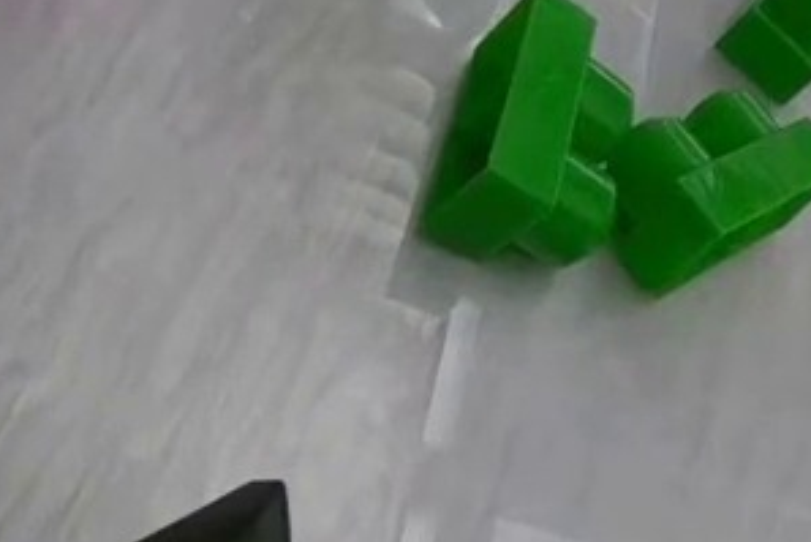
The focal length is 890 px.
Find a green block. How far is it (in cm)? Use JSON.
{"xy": [521, 194], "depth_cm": 19.3}
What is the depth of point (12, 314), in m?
0.17
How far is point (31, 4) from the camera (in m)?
0.19
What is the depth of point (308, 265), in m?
0.20
